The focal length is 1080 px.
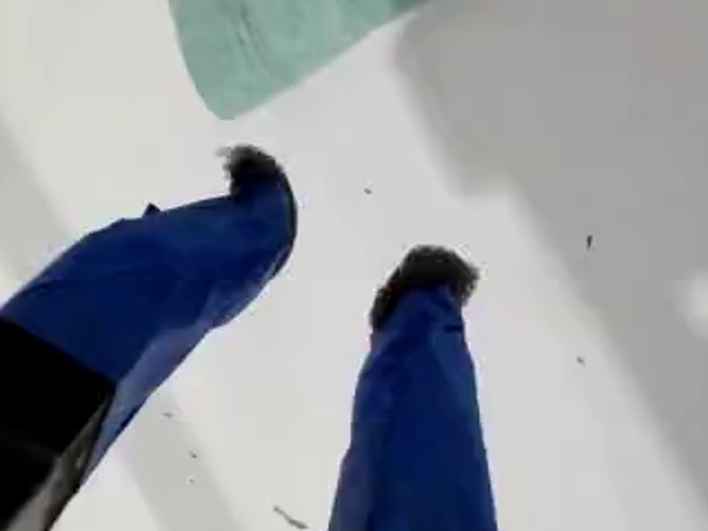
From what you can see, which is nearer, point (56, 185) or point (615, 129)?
point (615, 129)

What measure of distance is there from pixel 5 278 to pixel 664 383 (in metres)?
0.20

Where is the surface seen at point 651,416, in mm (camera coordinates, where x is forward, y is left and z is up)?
(226, -63, -32)

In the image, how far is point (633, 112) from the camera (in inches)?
8.20

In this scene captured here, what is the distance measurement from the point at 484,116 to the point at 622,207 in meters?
0.03

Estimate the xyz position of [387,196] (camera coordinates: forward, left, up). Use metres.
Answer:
(0.245, -0.007, 0.015)

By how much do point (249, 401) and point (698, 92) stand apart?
144mm

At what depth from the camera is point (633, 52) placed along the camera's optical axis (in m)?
0.20

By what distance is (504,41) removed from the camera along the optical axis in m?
0.22

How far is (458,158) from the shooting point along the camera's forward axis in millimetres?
232

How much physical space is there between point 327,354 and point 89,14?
0.332 ft

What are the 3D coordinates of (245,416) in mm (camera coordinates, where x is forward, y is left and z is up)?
(293, 30, -41)

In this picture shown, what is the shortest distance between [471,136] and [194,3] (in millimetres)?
74

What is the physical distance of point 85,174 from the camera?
11.59 inches

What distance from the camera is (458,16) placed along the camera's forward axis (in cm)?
22.2

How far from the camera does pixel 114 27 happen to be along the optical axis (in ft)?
0.89

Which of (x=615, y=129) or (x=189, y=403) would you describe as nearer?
(x=615, y=129)

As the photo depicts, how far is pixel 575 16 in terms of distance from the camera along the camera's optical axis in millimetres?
208

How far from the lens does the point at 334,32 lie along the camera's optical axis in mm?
238

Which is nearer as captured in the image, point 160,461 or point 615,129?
point 615,129

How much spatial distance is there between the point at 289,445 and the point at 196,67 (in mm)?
100
